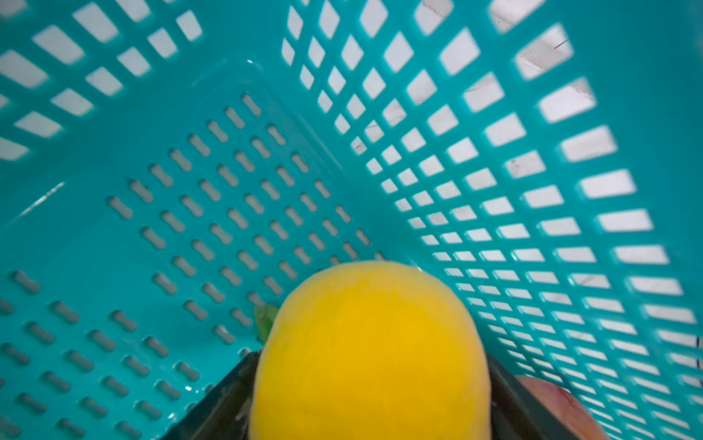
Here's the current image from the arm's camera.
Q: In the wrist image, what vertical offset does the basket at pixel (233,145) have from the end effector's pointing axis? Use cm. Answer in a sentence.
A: Go 6.8 cm up.
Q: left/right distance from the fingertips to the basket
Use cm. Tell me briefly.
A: Maybe 5.5 cm to the left.
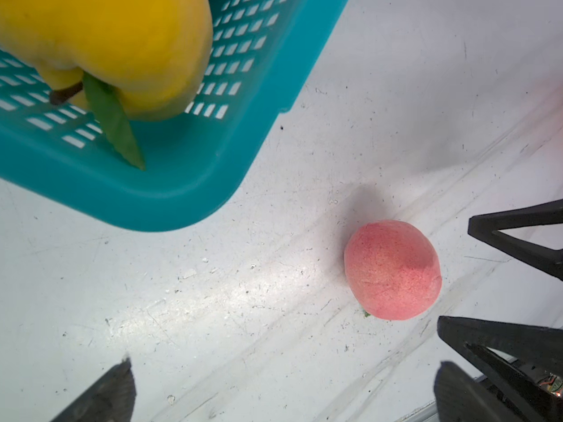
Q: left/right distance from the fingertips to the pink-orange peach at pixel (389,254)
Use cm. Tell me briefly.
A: Maybe 8.3 cm to the right.
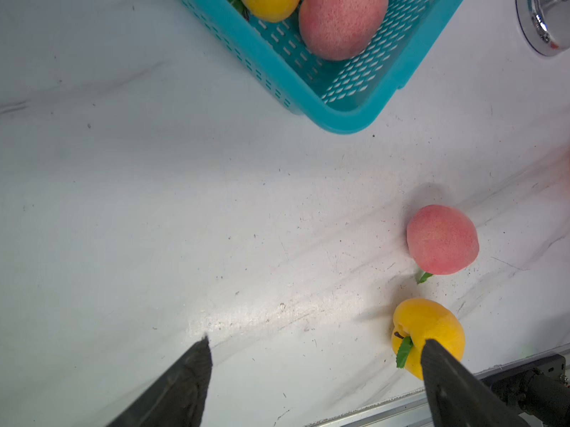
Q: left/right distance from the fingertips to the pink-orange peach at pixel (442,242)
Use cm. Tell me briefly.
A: Maybe 13.9 cm to the right.
